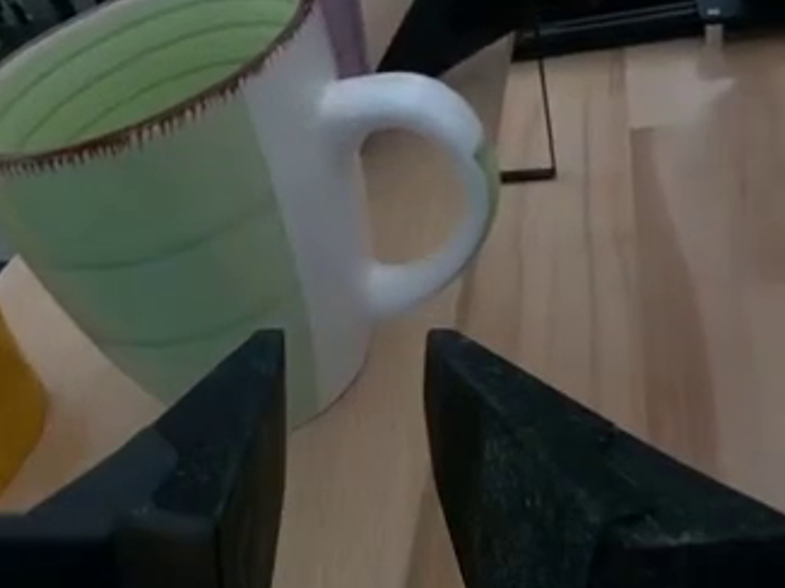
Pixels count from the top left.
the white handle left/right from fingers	right by 9 millimeters
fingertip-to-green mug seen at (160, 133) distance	61 millimeters
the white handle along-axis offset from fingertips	65 millimeters
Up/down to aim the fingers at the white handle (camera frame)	up
